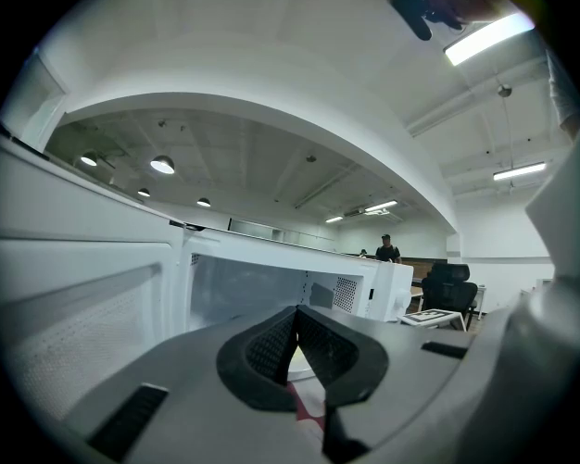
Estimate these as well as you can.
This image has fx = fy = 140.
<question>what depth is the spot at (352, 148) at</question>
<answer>125.9 cm</answer>
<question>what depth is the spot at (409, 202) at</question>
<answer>340.4 cm</answer>
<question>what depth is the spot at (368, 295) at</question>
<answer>23.4 cm</answer>
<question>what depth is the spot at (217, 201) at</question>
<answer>479.9 cm</answer>
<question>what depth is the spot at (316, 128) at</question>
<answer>111.7 cm</answer>
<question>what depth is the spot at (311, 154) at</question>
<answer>288.5 cm</answer>
